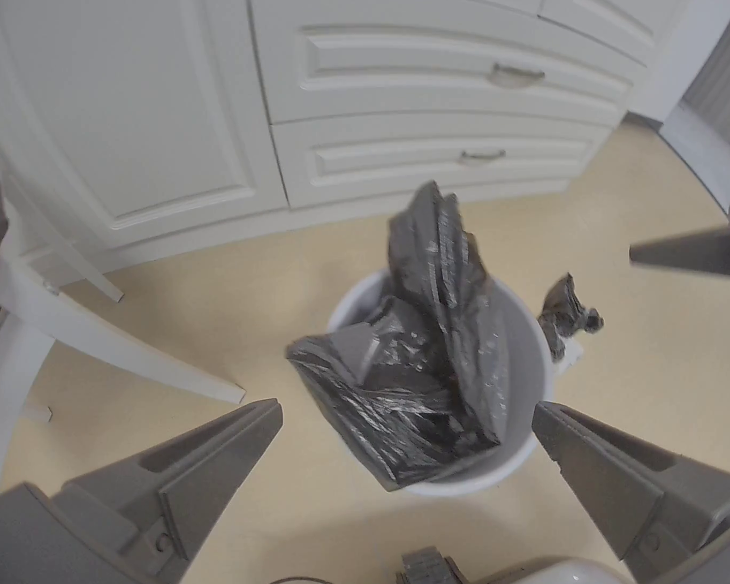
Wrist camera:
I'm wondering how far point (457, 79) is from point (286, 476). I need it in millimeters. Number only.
675
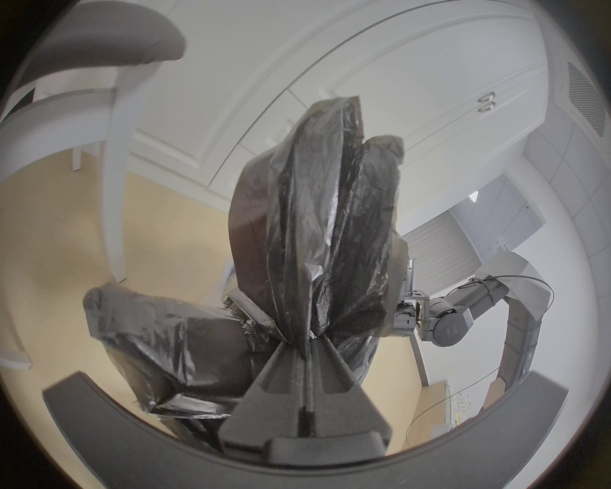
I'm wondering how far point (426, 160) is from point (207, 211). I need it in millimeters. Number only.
845
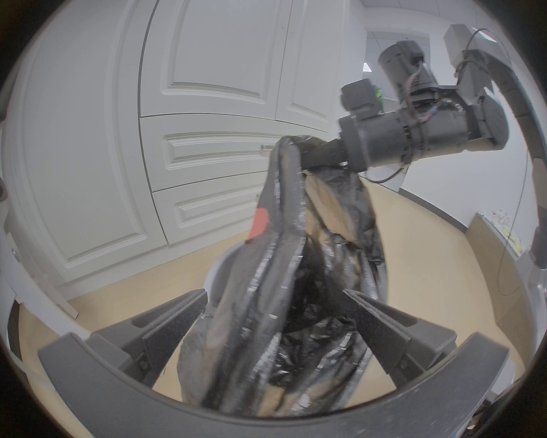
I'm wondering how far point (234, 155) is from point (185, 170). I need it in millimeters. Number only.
152
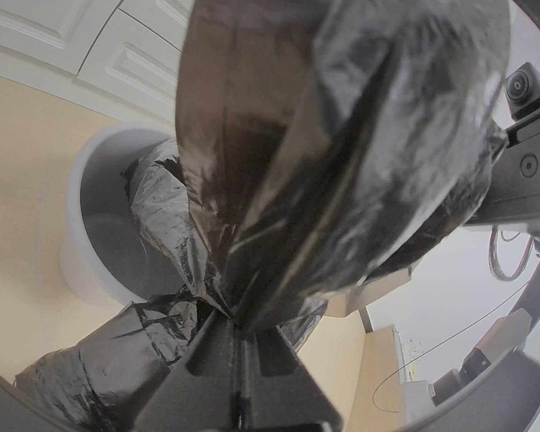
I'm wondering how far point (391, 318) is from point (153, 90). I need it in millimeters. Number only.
2595
